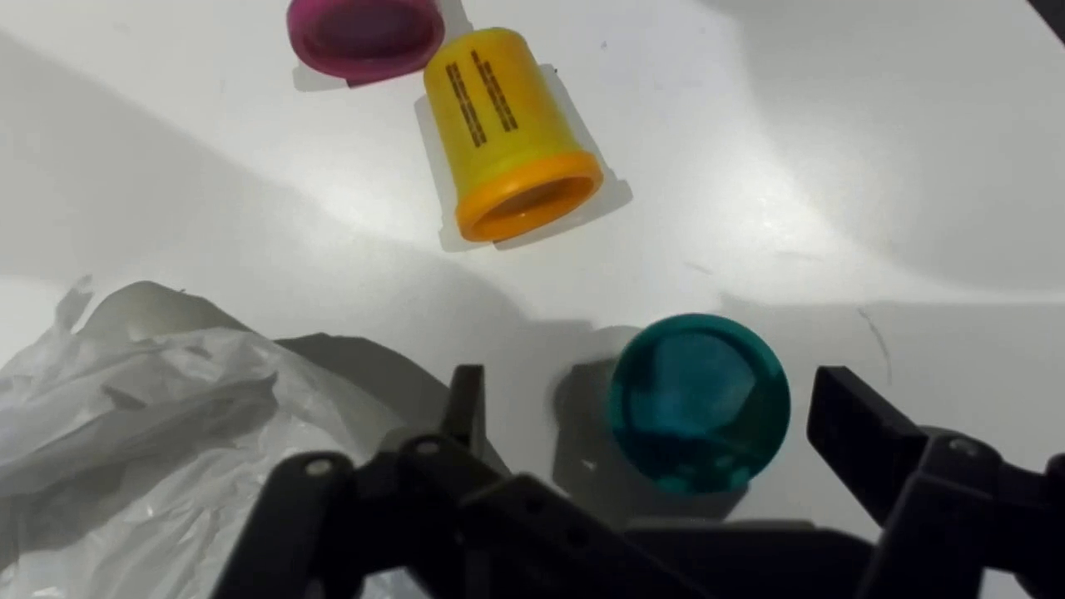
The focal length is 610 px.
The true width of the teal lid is 5.2 centimetres.
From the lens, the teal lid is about 17.7 centimetres away.
